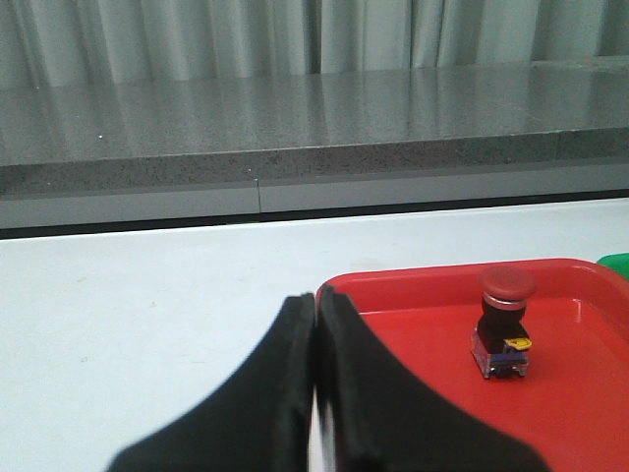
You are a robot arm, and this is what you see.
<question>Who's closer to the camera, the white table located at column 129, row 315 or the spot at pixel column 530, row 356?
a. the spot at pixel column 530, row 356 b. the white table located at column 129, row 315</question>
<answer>a. the spot at pixel column 530, row 356</answer>
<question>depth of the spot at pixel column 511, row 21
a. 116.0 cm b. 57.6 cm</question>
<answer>a. 116.0 cm</answer>
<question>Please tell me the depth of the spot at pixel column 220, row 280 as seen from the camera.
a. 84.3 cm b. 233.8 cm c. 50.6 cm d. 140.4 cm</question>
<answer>c. 50.6 cm</answer>
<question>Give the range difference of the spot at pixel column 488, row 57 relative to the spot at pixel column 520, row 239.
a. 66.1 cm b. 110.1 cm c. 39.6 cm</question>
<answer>a. 66.1 cm</answer>
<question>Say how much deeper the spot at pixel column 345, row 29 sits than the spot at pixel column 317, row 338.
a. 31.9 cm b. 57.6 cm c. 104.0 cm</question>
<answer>c. 104.0 cm</answer>
